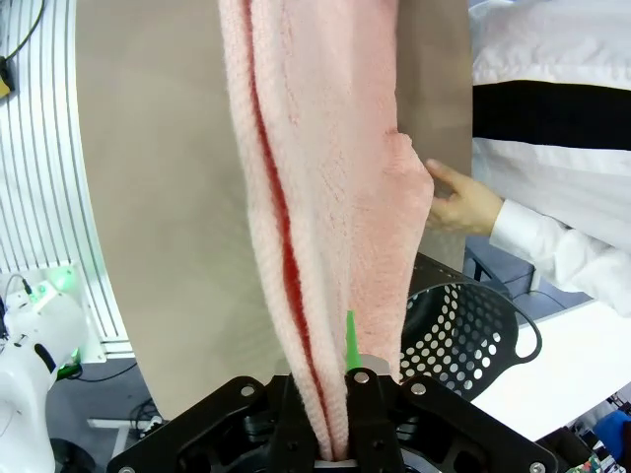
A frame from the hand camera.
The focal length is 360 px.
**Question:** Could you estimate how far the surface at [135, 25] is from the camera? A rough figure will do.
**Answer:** It's 38 cm away.

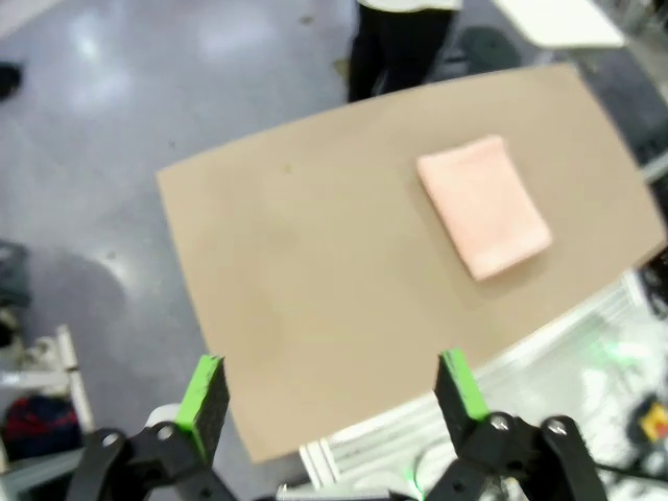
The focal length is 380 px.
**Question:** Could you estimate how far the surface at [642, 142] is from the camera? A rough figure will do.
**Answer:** It's 189 cm away.

